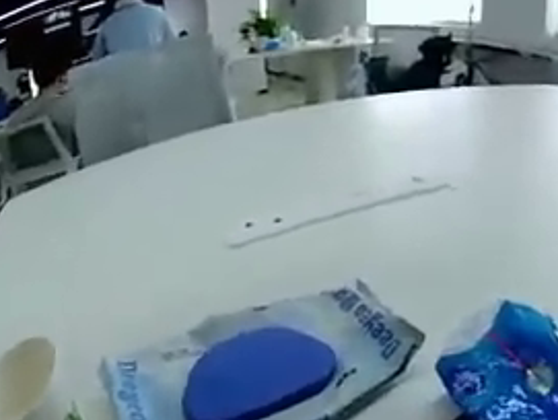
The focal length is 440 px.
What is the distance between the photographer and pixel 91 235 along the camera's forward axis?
1.907 ft

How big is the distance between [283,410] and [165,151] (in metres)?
0.731

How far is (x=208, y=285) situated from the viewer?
1.348 ft

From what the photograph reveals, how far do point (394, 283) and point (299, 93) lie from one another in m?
4.719

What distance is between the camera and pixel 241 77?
10.098 ft

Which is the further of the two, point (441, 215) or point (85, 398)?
point (441, 215)

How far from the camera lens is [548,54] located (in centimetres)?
205.4

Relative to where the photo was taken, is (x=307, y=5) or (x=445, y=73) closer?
(x=445, y=73)

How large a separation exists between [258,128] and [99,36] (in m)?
1.891

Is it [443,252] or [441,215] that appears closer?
[443,252]

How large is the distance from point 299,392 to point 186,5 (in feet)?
20.357

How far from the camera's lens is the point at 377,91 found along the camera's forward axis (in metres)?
2.598

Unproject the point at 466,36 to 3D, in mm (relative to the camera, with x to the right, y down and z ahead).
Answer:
(1240, -1315, 2775)

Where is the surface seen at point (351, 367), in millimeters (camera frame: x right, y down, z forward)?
(47, 105, 276)

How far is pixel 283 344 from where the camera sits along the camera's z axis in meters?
0.299

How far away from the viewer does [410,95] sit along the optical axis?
1079 millimetres

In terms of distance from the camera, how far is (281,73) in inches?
207.61

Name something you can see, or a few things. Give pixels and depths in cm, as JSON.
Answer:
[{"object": "long white strip", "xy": [334, 211], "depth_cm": 50.9}, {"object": "blue tissue pack", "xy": [554, 410], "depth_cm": 17.6}, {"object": "round white worktop", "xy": [311, 165], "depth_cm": 66.5}, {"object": "paper cup", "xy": [36, 410], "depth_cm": 19.1}]
